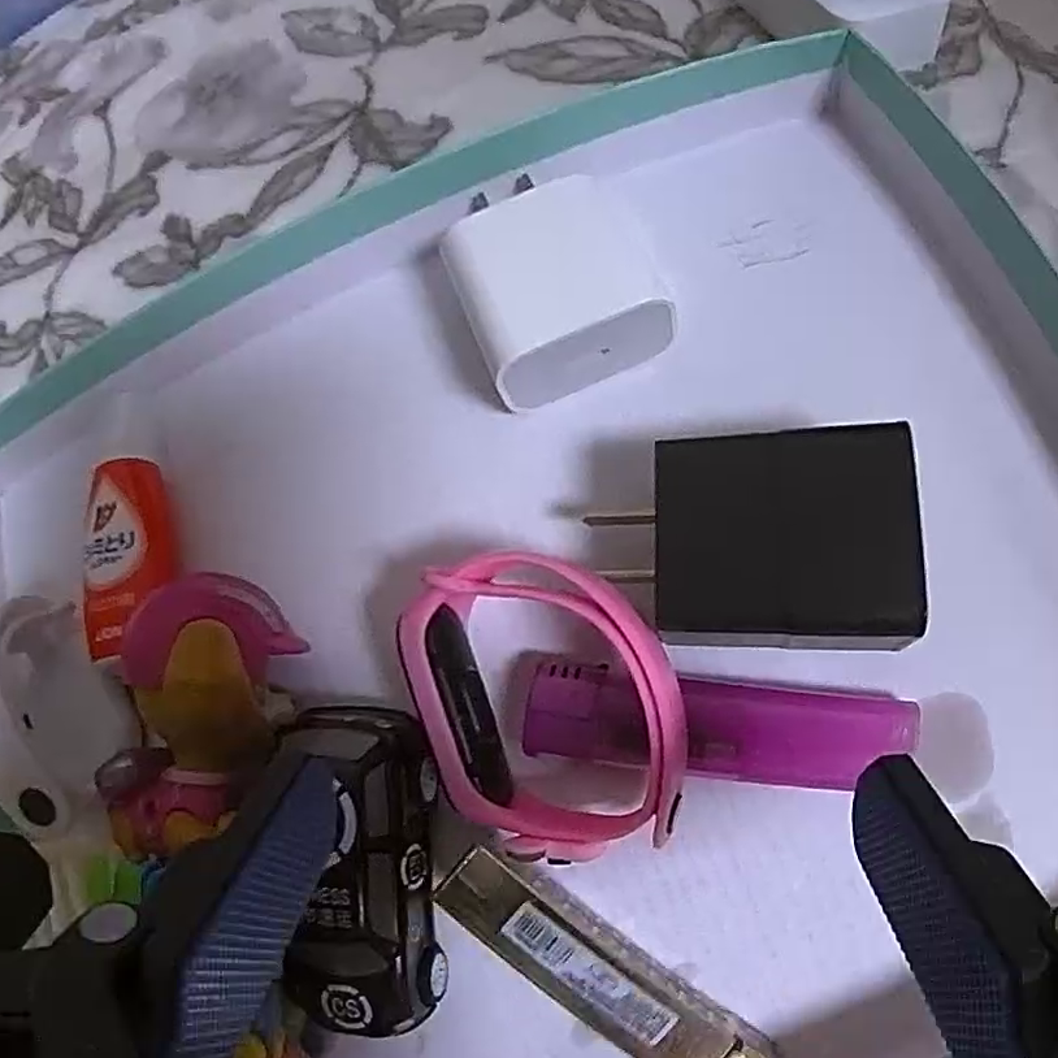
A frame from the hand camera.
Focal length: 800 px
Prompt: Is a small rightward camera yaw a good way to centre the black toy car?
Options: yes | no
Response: no

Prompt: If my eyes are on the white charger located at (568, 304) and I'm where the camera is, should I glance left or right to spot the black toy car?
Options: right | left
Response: left

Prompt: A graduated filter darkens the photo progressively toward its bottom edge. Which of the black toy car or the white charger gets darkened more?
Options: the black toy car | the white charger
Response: the black toy car

